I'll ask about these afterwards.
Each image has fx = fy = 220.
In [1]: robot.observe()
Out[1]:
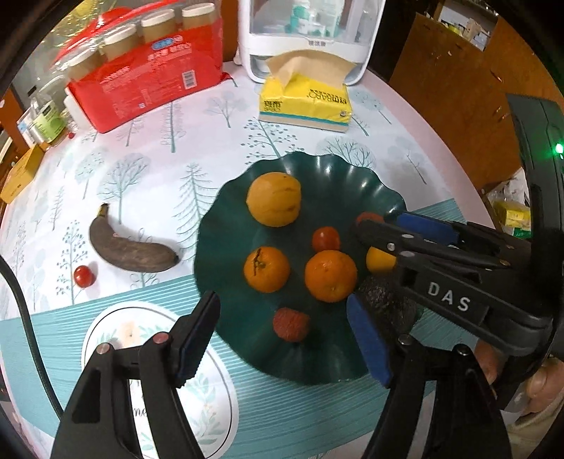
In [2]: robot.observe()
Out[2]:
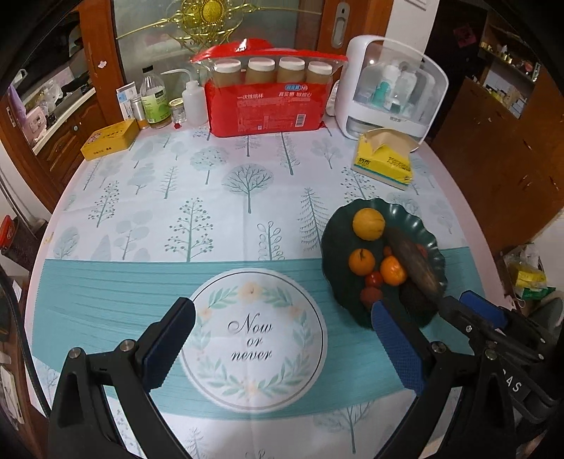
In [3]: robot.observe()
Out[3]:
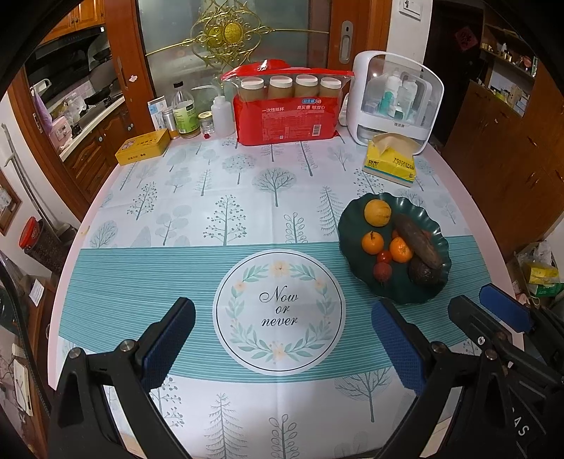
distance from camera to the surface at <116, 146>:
124.3 cm
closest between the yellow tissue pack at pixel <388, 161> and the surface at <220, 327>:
the surface at <220, 327>
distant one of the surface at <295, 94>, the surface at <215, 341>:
the surface at <295, 94>
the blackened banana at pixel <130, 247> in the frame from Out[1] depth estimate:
17.6 cm
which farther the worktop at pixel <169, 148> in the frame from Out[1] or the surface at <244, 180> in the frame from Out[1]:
the worktop at pixel <169, 148> in the frame from Out[1]
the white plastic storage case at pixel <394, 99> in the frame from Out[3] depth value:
46.2 cm
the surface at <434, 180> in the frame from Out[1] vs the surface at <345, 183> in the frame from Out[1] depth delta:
4.3 cm
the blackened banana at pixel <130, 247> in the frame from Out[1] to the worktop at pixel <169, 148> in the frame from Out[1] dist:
16.3 cm
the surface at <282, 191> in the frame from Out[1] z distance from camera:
18.3 cm
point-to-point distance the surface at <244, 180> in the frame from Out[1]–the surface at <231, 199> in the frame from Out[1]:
2.5 cm
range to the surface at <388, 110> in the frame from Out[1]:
34.2 cm
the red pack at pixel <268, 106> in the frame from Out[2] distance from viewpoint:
40.3 cm
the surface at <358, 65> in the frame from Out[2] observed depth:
32.7 cm
